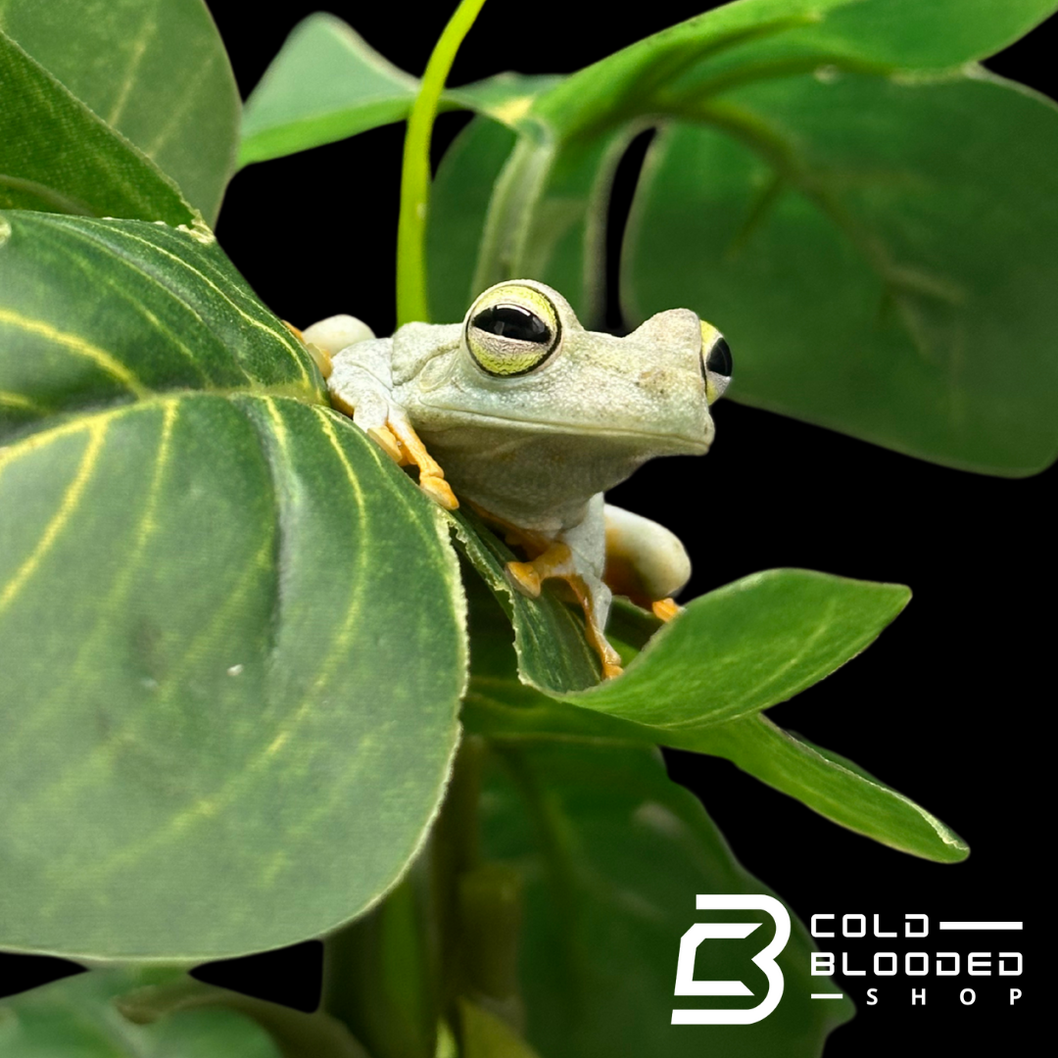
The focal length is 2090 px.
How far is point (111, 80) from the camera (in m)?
0.150
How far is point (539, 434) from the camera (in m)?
0.130
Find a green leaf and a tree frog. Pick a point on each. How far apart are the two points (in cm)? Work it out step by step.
Green leaf: at (715, 739), depth ≈ 13.9 cm
Tree frog: at (539, 428), depth ≈ 12.9 cm
Gap across the image ≈ 2.3 cm
Depth gap = 13.9 - 12.9 = 1.0 cm
Distance = sqrt(gap across the image^2 + depth gap^2) = sqrt(2.3^2 + 1.0^2) = 2.5 cm
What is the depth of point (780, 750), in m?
0.132
